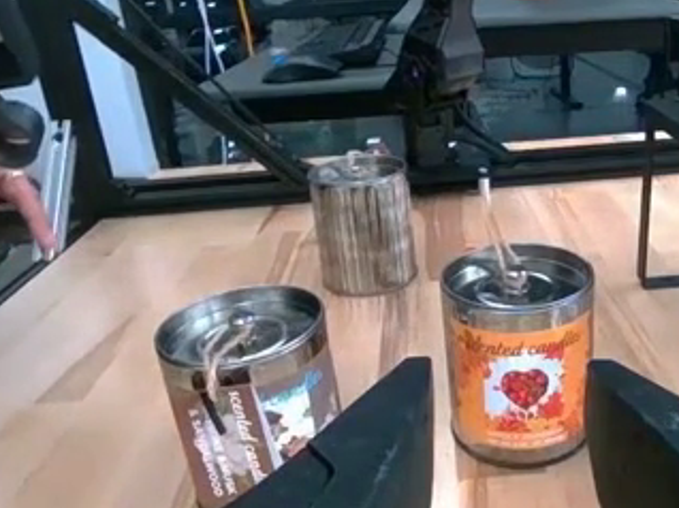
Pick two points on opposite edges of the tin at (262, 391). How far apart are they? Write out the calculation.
Real size ≈ 7.0 cm
Endpoints: (173, 415), (332, 373)
Apparent size = √((332 − 173)² + (415 − 373)²) = 164 px
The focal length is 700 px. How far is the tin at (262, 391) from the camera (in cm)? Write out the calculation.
Distance = focal length × real size ÷ apparent size = 700 × 7.0 ÷ 164 = 29.9 cm
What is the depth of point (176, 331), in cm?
31.4
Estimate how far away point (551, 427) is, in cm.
34.6
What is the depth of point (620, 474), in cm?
8.8
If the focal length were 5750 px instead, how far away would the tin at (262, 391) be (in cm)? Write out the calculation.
Distance = focal length × real size ÷ apparent size = 5750 × 7.0 ÷ 164 = 245.4 cm
